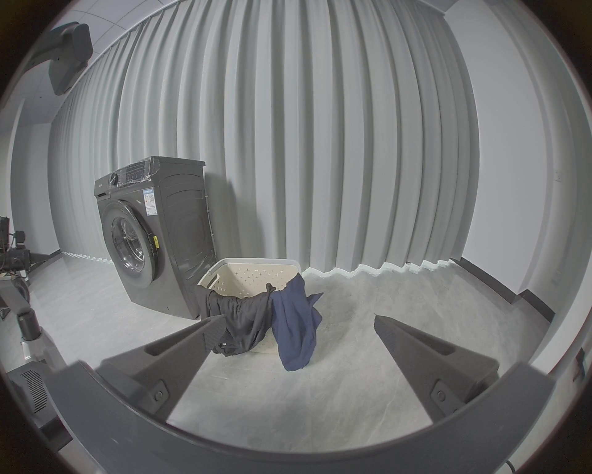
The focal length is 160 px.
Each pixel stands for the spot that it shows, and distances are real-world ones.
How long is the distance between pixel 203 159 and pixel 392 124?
4.227 feet

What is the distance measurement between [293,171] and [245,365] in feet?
3.54

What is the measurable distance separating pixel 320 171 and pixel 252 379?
1172 millimetres

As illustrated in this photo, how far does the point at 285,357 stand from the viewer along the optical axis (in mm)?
478

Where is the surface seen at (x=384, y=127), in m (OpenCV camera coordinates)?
(0.604, -0.751, 0.879)

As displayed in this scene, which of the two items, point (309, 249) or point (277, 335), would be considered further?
point (309, 249)

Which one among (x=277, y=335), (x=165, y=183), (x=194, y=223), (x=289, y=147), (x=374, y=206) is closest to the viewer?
(x=277, y=335)

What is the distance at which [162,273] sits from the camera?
2.076ft

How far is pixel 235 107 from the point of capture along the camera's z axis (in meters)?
0.82

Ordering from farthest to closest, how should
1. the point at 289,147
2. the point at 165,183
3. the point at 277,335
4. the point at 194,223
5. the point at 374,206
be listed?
the point at 374,206
the point at 289,147
the point at 194,223
the point at 165,183
the point at 277,335

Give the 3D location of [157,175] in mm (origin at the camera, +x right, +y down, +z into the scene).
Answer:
(-568, -251, 502)

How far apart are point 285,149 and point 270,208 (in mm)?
408

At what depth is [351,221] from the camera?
3.591 feet

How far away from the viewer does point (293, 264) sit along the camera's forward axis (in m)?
0.71

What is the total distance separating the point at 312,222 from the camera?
3.753ft

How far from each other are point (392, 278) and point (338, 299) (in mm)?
522

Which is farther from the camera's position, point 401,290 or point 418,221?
point 418,221

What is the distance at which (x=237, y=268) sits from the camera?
73.7 cm

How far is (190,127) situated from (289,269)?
3.881ft

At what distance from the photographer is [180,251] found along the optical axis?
671 mm

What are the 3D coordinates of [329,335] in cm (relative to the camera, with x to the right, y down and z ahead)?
(16.1, 48.0, 69.6)

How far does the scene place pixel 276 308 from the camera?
1.517ft

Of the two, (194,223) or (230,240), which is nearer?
(194,223)
